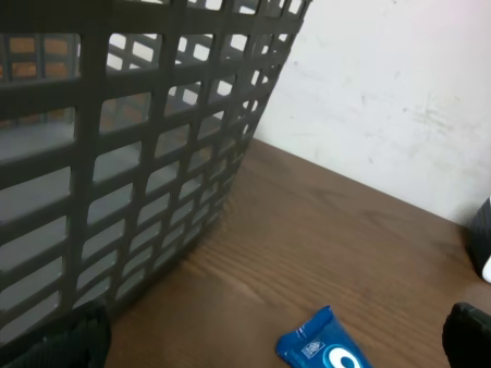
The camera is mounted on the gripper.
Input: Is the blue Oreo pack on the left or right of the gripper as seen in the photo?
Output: Right.
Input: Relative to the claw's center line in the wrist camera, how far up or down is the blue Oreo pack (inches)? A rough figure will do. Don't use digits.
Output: Down six inches.
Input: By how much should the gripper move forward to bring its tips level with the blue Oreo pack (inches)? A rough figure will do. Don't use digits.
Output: Five inches.
